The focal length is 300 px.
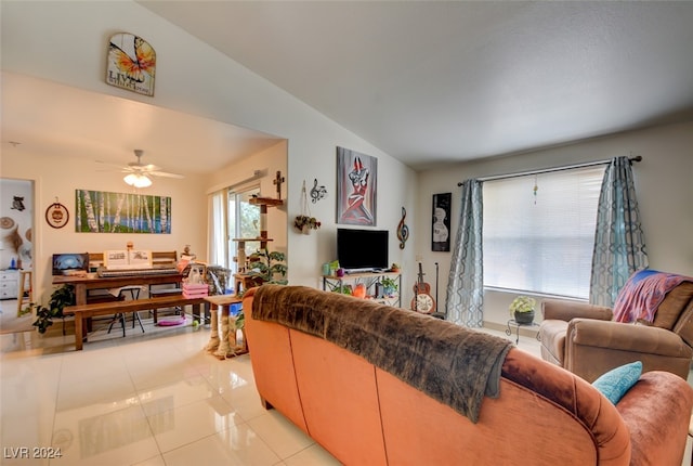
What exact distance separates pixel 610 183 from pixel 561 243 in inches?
31.4

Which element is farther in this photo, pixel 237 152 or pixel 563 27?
pixel 237 152

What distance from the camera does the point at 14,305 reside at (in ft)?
16.9

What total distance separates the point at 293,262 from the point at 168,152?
2332 mm

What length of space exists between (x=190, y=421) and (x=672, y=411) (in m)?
2.41

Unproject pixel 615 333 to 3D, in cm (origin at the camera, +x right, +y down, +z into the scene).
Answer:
(179, 67, 197)

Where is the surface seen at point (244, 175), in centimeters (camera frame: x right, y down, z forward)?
(-150, -85, 433)

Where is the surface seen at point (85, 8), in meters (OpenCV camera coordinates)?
(-1.99, -1.71, 2.25)

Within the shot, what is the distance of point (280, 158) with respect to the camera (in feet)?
11.5

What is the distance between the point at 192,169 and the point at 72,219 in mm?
1754

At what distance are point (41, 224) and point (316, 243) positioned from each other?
12.3ft

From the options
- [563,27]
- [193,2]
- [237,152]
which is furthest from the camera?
[237,152]

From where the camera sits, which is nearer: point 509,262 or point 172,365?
point 172,365

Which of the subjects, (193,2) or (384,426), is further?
(193,2)

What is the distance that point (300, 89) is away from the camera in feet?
10.8

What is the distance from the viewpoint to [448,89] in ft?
9.23

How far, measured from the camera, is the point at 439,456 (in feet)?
3.21

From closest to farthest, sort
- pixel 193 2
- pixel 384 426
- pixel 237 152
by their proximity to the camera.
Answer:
pixel 384 426 < pixel 193 2 < pixel 237 152

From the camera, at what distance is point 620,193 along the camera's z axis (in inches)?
121

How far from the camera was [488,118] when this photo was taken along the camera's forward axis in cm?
315

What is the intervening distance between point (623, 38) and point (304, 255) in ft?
10.7

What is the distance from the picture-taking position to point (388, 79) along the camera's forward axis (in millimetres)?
2836

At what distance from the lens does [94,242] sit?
4391 mm
